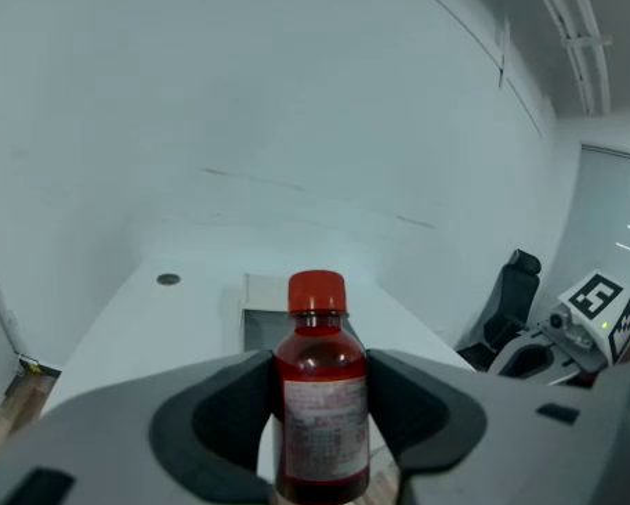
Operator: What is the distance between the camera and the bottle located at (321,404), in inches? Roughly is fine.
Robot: 3 inches.
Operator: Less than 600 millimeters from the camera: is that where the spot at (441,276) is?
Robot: No.
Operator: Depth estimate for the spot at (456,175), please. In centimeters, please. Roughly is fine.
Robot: 83 centimeters.
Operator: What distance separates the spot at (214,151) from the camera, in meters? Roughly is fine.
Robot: 0.52 meters.
